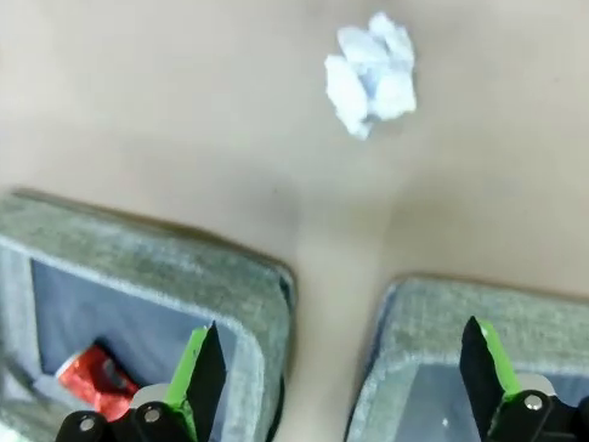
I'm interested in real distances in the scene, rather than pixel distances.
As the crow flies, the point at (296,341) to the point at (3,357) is 30.8 centimeters.
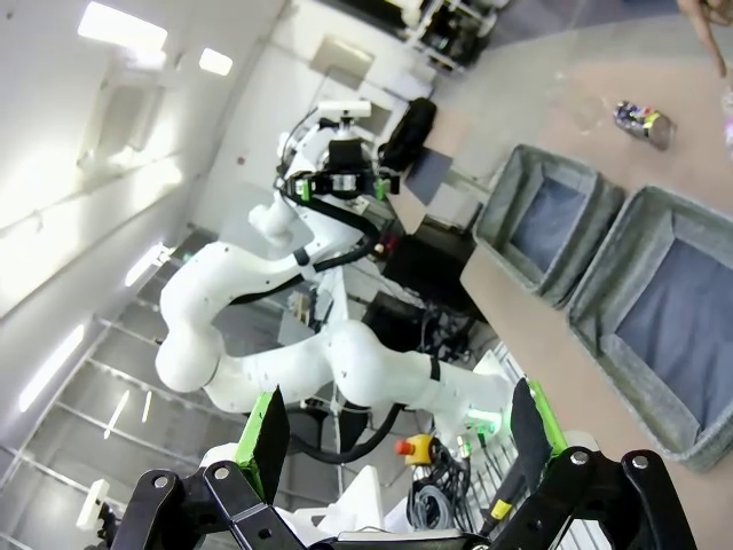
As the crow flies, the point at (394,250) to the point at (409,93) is 416.0 centimeters.
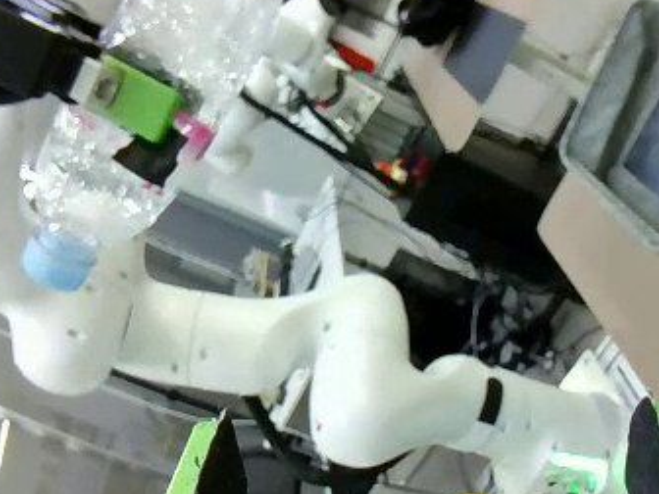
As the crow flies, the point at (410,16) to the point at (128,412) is 265.6 centimeters.
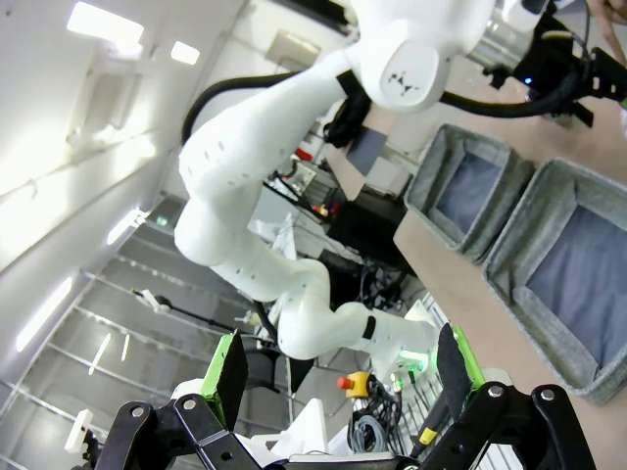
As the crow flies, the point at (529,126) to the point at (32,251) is 293.2 centimeters.
